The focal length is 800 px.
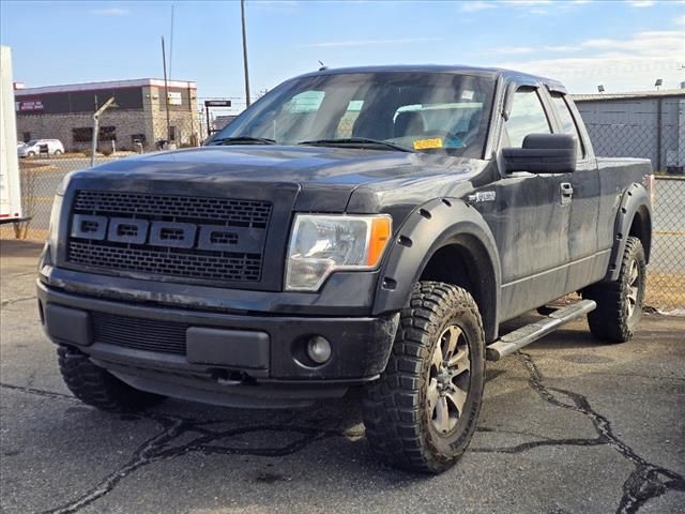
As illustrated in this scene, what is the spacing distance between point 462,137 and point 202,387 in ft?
6.60

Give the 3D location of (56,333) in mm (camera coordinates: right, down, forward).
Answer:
(-1352, 361, 3773)

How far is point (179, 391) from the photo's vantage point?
12.1 feet

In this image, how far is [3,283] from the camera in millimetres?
9258

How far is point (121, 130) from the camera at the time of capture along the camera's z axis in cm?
6450

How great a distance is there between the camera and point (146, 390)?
3.80 m

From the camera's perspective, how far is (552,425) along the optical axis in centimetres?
445

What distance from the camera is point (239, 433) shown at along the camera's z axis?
435 cm

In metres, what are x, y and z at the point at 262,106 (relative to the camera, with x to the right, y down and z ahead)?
(-0.52, -0.98, 5.21)

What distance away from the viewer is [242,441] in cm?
421

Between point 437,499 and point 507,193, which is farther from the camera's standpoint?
point 507,193

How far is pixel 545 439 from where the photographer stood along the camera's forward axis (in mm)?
4219

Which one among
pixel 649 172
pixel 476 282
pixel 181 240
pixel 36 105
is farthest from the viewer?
pixel 36 105

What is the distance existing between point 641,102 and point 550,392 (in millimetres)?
31862

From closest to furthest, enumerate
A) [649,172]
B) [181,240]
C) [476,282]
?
[181,240] < [476,282] < [649,172]

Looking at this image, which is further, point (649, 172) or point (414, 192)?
point (649, 172)

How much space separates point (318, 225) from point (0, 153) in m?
9.20

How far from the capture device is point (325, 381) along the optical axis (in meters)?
3.33

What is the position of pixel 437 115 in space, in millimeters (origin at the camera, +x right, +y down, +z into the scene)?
(542, -811, 4570)

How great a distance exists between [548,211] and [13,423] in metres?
3.38

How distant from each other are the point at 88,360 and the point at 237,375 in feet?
4.08

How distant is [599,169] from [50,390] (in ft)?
13.3

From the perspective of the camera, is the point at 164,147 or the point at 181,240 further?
the point at 164,147
